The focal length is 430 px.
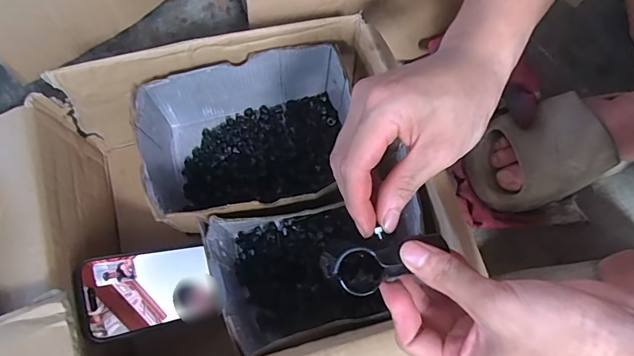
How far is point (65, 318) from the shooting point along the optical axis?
0.965ft

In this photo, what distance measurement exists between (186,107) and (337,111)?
171 millimetres

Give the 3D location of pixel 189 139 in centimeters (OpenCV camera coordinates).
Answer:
(-14.9, -4.5, 50.2)

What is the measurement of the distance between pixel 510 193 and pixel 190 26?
45.9 cm

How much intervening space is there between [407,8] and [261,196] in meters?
0.27

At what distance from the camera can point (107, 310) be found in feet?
1.17

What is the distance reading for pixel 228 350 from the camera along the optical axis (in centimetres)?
43.4

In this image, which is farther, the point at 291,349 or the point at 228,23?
the point at 228,23

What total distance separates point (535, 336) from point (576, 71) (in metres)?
0.48

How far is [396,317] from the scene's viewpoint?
277mm

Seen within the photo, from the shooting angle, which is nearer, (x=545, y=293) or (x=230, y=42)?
(x=545, y=293)

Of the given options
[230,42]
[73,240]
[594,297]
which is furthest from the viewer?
[230,42]

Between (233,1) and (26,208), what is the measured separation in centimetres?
38.8

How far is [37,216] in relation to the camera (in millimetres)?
345

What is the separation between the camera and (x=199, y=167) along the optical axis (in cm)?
48.2

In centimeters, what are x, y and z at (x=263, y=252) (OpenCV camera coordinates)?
(-5.8, 8.0, 45.9)

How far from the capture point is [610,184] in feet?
1.70

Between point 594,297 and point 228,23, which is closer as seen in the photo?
point 594,297

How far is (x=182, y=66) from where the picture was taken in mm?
435

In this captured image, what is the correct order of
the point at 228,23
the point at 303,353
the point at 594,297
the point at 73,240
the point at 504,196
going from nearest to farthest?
the point at 594,297 → the point at 303,353 → the point at 73,240 → the point at 504,196 → the point at 228,23

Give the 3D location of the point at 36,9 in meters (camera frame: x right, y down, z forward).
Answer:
(-0.323, -0.194, 0.492)

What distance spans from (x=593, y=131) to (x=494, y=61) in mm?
250

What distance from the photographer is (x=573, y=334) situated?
21.6 centimetres
